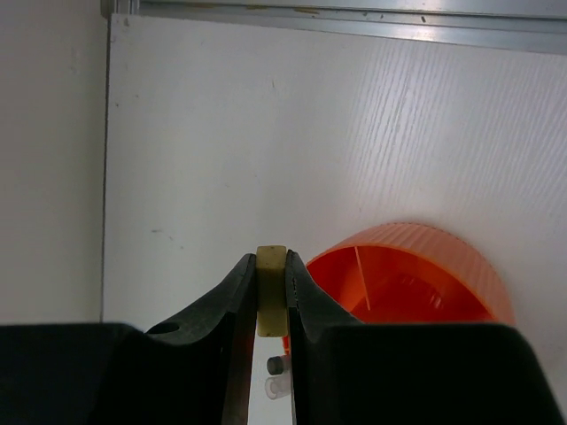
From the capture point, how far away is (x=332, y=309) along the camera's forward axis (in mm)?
86

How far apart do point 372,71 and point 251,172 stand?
0.154 meters

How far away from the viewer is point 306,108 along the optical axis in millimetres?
323

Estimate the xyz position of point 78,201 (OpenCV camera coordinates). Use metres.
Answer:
(-0.305, -0.020, 0.512)

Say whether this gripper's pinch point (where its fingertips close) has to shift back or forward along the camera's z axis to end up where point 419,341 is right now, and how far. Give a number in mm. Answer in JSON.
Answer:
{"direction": "back", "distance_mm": 116}

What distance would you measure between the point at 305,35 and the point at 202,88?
0.441 ft

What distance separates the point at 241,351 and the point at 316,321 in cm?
2.4

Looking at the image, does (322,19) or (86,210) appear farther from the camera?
(86,210)

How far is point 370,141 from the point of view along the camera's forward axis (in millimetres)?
296

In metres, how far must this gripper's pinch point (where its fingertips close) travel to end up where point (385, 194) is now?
0.177

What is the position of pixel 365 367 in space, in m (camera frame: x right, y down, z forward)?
(0.007, 0.014, 0.031)

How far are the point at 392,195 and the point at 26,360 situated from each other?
28.8cm

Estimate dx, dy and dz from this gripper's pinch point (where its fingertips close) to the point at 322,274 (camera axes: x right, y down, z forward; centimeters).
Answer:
(3.3, 2.5, 10.9)

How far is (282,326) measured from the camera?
142mm

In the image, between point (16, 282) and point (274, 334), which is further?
point (16, 282)

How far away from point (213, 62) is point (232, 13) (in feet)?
0.174

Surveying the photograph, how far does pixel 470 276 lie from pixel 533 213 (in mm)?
85

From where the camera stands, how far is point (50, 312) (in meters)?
0.533

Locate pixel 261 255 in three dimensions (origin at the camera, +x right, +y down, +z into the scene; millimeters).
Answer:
(-10, 17, 144)

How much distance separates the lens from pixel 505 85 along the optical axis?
240mm

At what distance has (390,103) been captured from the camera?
0.283 metres

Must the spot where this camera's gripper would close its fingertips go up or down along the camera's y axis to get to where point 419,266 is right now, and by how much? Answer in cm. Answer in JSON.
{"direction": "down", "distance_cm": 2.4}

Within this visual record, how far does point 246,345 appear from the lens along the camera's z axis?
0.325ft

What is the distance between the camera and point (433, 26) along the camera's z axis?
0.891ft

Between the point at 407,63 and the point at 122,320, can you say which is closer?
the point at 407,63

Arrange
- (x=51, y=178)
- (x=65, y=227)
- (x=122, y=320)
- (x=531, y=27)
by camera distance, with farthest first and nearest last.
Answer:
(x=122, y=320), (x=65, y=227), (x=51, y=178), (x=531, y=27)

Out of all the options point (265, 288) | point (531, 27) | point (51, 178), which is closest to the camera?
point (265, 288)
